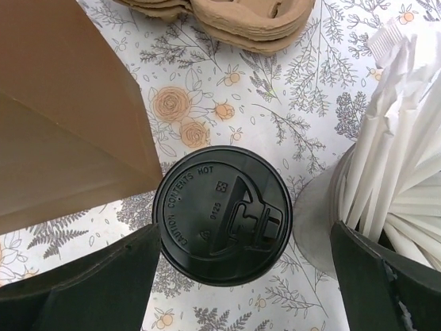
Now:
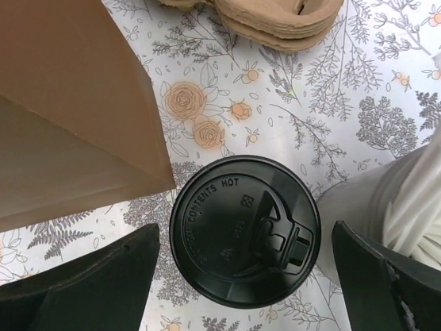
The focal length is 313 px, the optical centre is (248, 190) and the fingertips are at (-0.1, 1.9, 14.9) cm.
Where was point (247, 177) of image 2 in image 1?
[221, 164]
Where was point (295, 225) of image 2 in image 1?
[266, 206]
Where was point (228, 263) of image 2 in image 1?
[206, 243]
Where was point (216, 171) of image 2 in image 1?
[193, 161]
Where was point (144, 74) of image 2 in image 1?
[132, 80]
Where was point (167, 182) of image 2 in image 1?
[157, 180]
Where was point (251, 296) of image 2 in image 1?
[228, 274]
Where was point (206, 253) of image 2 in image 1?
[186, 235]
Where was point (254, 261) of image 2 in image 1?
[230, 241]
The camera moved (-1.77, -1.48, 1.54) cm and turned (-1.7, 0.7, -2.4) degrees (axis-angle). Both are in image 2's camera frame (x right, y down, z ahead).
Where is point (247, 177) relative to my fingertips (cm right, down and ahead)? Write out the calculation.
Match in image 1: (221, 164)
Lens distortion: small
With the camera's turn undone = (221, 164) rotated by (1.7, -0.7, 2.4) degrees = (218, 153)
Disparity in x = 218 − 247 = -29 px
Pixels from centre = 218 − 248 = -30 px
Depth = (focal length × move right − pixels from centre × move ahead) ÷ disparity = (313 × (-1.77) − (-30) × 1.54) ÷ (-29) = (-554.01 − (-46.2)) ÷ (-29) = -507.81 ÷ (-29) = 17.5 cm
Right of the camera = (x − centre x) × depth ÷ focal length = (247 − 248) × 17.5 ÷ 313 = -0.1 cm
Down from the camera = (y − centre y) × depth ÷ focal length = (177 − 190) × 17.5 ÷ 313 = -0.7 cm
From the fingertips = (right, down, depth) − fingertips = (-0.1, -0.7, 17.5) − (-0.1, 1.9, 14.9) = (0.0, -2.6, 2.6) cm
Would the fingertips close on that exact spot? no
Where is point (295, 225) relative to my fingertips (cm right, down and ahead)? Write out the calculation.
Match in image 1: (266, 206)
Lens distortion: small
With the camera's turn undone = (266, 206) rotated by (1.7, -0.7, 2.4) degrees = (262, 197)
Disparity in x = 262 − 295 = -33 px
Pixels from centre = 262 − 248 = 14 px
Depth = (focal length × move right − pixels from centre × move ahead) ÷ disparity = (313 × (-1.77) − 14 × 1.54) ÷ (-33) = (-554.01 − 21.56) ÷ (-33) = -575.57 ÷ (-33) = 17.4 cm
Right of the camera = (x − centre x) × depth ÷ focal length = (295 − 248) × 17.4 ÷ 313 = 2.6 cm
Down from the camera = (y − centre y) × depth ÷ focal length = (225 − 190) × 17.4 ÷ 313 = 1.9 cm
From the fingertips = (right, down, depth) − fingertips = (2.6, 1.9, 17.4) − (-0.1, 1.9, 14.9) = (2.7, 0.0, 2.5) cm
Would the fingertips close on that exact spot? no
